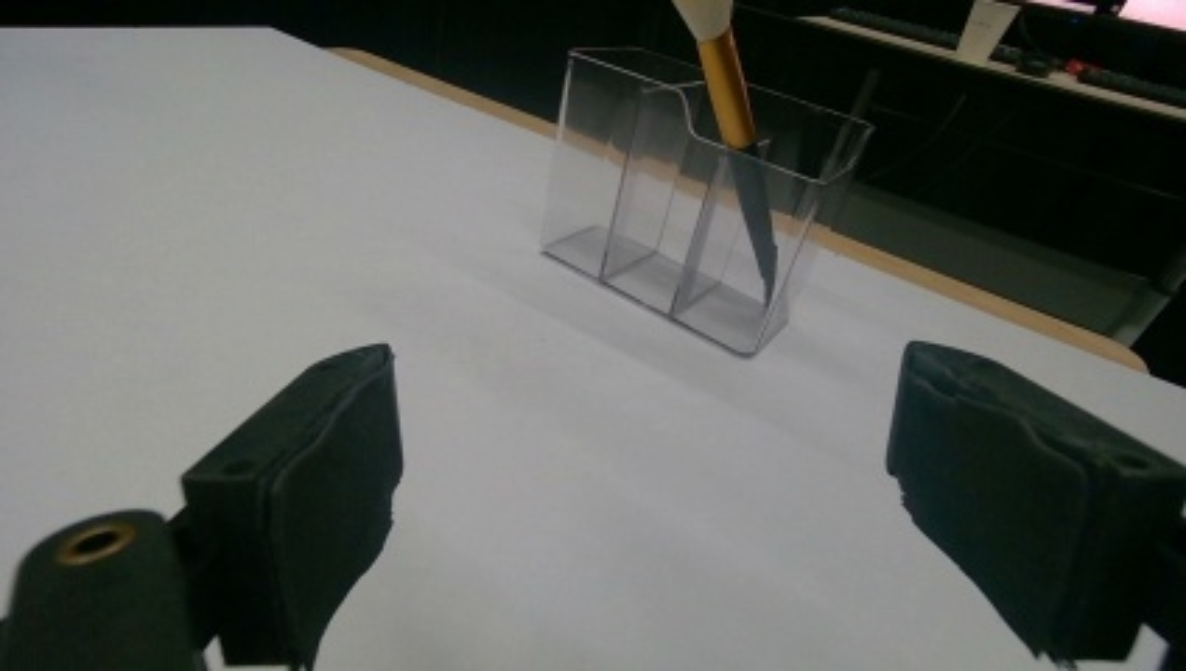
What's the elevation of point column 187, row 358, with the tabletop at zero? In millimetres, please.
0
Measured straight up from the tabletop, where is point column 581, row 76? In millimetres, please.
93
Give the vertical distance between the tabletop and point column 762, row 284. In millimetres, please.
38
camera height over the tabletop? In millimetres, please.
150
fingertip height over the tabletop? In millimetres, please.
84
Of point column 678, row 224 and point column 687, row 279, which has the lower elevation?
point column 687, row 279
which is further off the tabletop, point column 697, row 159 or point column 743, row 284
point column 697, row 159
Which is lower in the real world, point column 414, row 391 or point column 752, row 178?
point column 414, row 391
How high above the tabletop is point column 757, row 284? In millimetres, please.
37
